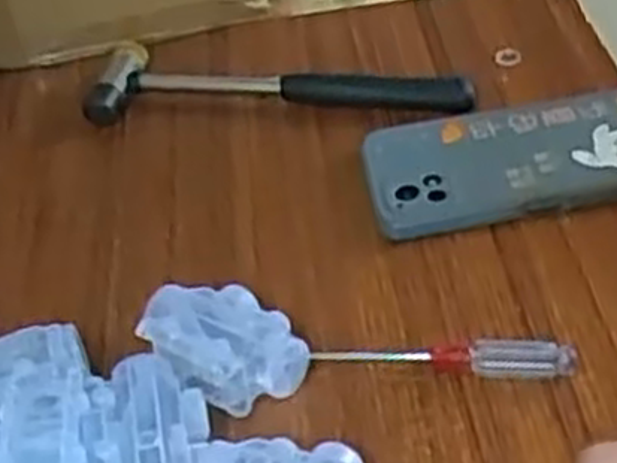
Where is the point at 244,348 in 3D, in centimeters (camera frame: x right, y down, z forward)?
(-2.5, 4.5, 43.5)

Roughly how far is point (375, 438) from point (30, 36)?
34.1 cm

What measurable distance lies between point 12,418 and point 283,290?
0.130 meters

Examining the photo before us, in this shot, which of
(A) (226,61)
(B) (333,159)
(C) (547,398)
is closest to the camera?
(C) (547,398)

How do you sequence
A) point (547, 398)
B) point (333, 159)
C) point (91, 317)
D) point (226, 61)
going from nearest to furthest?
1. point (547, 398)
2. point (91, 317)
3. point (333, 159)
4. point (226, 61)

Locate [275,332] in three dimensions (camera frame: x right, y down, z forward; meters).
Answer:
(-0.013, 0.040, 0.442)

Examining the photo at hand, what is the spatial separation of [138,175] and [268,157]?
6.7cm

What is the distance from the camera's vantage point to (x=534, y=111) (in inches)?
21.63

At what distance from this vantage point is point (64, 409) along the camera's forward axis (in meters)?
0.418

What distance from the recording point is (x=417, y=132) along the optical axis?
546 millimetres

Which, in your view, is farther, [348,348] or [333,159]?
[333,159]

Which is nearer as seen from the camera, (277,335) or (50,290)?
(277,335)

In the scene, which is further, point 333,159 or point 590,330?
point 333,159

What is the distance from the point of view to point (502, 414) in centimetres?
42.9

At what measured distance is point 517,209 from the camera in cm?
50.2

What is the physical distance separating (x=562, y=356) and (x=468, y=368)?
3.8 cm

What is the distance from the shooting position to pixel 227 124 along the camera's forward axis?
605 millimetres

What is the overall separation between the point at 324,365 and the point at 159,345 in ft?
0.222

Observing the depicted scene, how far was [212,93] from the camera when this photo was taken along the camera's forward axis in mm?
606

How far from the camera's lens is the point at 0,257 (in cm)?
53.7

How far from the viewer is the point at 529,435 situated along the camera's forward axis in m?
0.422

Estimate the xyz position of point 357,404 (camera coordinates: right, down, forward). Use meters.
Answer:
(0.020, 0.068, 0.443)

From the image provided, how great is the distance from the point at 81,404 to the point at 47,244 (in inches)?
5.28
